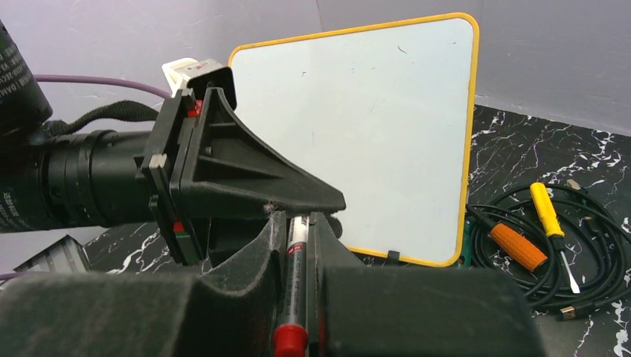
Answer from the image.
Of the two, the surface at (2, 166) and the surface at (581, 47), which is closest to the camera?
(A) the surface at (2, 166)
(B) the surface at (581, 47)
(A)
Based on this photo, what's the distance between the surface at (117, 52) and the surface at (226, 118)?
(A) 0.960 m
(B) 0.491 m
(B)
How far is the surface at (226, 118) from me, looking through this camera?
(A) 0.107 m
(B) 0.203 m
(B)
